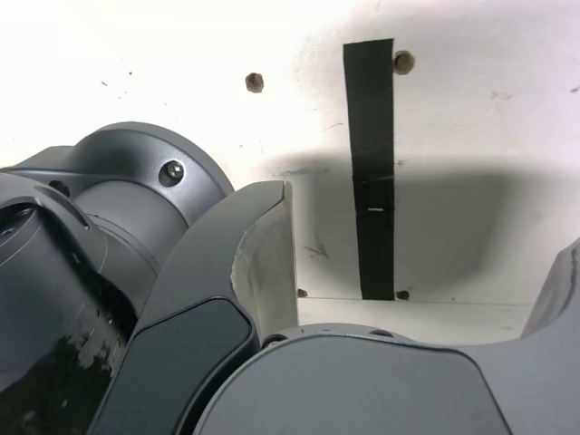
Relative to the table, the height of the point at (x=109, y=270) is 7.6 cm.
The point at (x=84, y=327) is 9.3 cm above the table.
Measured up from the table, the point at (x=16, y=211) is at 8.7 cm.
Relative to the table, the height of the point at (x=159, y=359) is 12.7 cm.
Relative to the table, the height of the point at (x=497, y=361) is 12.3 cm.
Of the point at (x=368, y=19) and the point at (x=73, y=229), the point at (x=73, y=229) is higher.
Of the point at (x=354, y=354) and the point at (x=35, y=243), the point at (x=35, y=243) is lower.
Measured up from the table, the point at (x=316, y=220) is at 0.0 cm.
